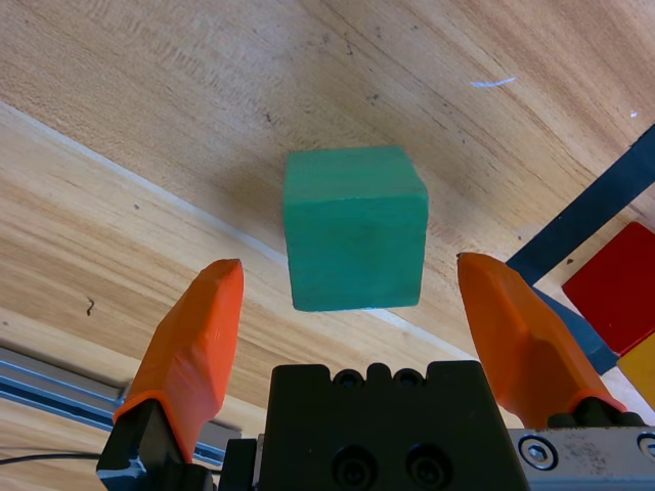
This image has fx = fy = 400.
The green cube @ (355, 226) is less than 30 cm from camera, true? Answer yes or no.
yes
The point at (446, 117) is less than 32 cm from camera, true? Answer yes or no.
yes
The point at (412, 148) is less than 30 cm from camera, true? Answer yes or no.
yes
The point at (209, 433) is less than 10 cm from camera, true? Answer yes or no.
no
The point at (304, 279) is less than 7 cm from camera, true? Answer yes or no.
no
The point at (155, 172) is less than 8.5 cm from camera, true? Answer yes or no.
no
